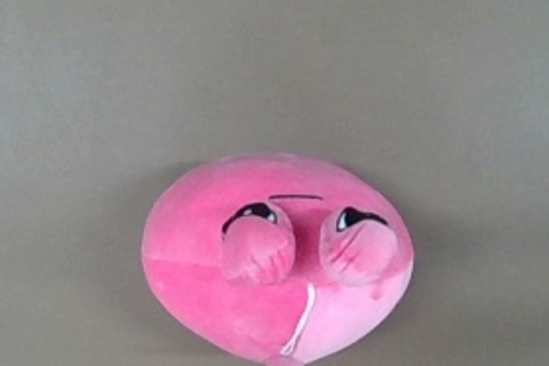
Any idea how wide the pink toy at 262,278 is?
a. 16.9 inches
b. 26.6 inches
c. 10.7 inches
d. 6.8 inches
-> d.
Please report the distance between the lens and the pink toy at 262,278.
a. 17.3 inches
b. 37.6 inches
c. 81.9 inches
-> a.
